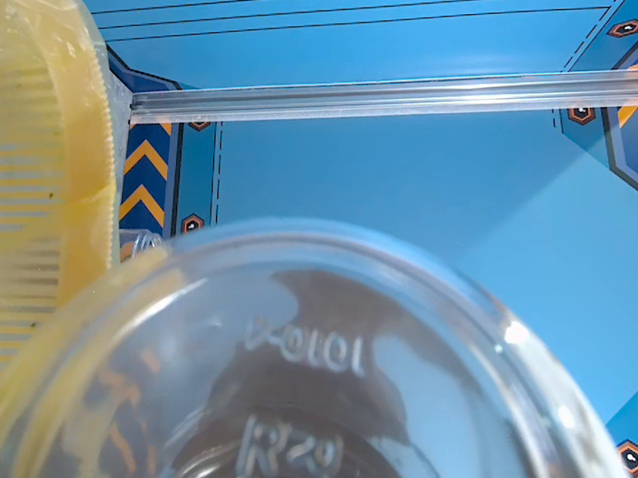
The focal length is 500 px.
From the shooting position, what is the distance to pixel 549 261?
2.746 feet

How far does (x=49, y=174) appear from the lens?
0.695 feet

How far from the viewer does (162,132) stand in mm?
918

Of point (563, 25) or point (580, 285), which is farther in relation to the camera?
point (580, 285)

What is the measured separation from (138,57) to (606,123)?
30.80 inches

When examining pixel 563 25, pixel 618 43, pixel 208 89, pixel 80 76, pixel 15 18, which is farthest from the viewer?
pixel 208 89

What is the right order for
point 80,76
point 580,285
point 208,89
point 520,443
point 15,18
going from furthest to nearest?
1. point 208,89
2. point 580,285
3. point 80,76
4. point 15,18
5. point 520,443

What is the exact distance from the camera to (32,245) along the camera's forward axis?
8.34 inches

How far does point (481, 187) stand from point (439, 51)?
0.230 meters

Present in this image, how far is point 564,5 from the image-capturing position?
2.144ft

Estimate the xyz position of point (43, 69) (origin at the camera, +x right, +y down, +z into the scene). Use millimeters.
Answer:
(-115, -66, 195)

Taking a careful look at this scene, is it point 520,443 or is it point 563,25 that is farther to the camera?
point 563,25

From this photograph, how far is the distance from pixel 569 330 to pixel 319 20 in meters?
0.580

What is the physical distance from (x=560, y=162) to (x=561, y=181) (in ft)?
0.103

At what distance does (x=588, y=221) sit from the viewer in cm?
83.9

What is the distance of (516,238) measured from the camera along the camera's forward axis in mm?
845

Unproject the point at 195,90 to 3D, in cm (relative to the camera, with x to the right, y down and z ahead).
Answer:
(-22.9, -25.7, 88.4)

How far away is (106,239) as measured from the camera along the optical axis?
22.1cm

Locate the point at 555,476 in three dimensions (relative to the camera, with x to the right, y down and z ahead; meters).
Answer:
(0.036, 0.034, 0.086)

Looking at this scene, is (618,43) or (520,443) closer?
(520,443)

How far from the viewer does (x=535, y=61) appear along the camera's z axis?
31.50 inches

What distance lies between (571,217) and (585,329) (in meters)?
0.162

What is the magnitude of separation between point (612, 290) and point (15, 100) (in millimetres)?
860
